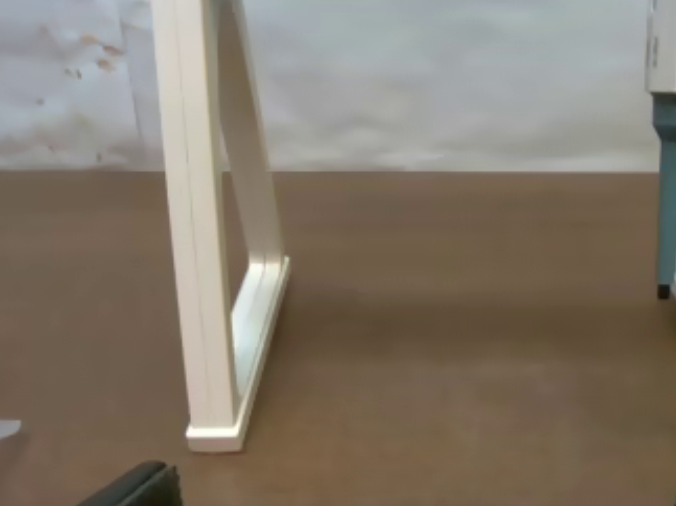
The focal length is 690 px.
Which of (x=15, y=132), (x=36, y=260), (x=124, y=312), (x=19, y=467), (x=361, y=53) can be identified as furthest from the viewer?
(x=15, y=132)

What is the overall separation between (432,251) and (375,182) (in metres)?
0.13

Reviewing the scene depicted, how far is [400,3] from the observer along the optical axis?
21.99 inches

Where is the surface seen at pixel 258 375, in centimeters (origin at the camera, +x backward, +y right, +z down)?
(-37.6, -4.1, 6.6)

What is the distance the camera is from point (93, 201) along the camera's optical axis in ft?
1.93

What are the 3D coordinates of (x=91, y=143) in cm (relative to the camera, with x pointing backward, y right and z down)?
(-63.6, -21.4, -9.7)

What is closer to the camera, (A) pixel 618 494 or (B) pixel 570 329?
(A) pixel 618 494

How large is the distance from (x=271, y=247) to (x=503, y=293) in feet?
0.50

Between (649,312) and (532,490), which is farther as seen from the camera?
(649,312)

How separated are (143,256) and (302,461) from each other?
9.29 inches

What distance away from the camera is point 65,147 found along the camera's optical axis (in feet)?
2.10

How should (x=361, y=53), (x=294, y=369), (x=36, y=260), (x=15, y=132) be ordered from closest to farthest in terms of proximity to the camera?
(x=294, y=369), (x=36, y=260), (x=361, y=53), (x=15, y=132)

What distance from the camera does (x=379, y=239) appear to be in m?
0.51

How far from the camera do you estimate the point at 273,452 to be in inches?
13.19

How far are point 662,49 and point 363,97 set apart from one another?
36.4 centimetres

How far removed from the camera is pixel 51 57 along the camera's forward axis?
60.6cm

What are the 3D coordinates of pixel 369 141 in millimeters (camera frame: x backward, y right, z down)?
(-613, 30, -100)

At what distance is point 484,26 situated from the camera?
55.9 centimetres

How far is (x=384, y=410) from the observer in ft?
1.17

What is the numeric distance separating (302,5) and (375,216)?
0.18 metres

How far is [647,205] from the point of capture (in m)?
0.54

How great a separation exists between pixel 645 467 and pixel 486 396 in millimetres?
87

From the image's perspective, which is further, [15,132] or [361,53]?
[15,132]
